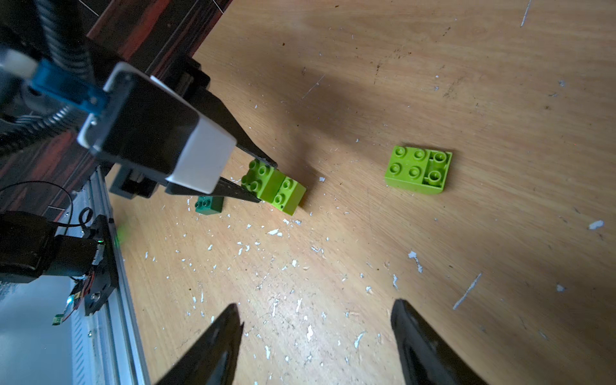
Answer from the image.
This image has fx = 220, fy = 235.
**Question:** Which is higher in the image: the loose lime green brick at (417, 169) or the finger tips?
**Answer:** the loose lime green brick at (417, 169)

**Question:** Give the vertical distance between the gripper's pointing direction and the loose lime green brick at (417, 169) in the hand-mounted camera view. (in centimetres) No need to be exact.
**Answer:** 2 centimetres up

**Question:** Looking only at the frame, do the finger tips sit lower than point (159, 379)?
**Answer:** no

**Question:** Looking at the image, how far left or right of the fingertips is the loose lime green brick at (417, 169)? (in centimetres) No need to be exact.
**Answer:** 9 centimetres to the right

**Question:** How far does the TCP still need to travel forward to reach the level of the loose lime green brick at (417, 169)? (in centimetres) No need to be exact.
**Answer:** 11 centimetres

